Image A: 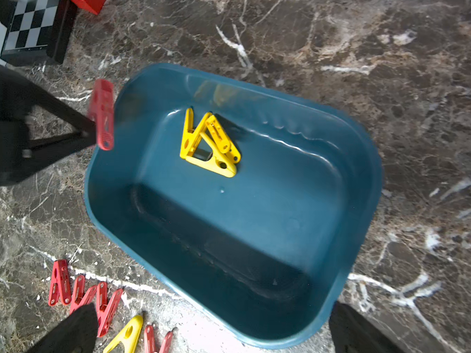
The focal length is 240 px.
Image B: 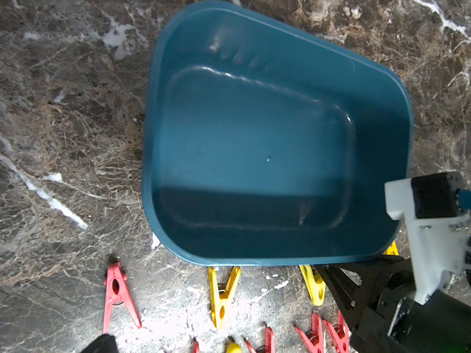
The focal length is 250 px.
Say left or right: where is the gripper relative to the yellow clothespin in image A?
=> Right
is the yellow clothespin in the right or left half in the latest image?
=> Right
